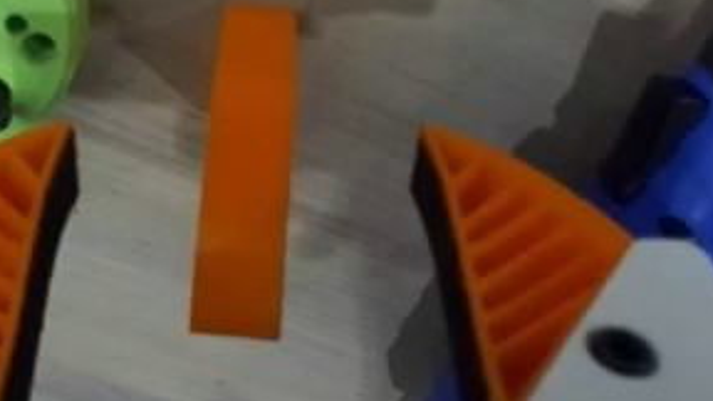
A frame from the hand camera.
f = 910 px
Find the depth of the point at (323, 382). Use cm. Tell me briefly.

The point at (323, 382) lies at roughly 33.7 centimetres from the camera.

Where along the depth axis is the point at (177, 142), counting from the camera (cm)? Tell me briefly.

The point at (177, 142) lies at roughly 27.2 centimetres from the camera.

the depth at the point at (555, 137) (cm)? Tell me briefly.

Relative to the camera, the point at (555, 137) sits at a depth of 28.0 centimetres.

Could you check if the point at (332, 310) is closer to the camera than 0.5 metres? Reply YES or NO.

YES.

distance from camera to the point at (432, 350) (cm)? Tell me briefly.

In this image, the depth of the point at (432, 350) is roughly 33.1 centimetres.

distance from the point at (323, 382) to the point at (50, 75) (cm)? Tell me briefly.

The 3D distance between the point at (323, 382) and the point at (50, 75) comes to 15.9 centimetres.

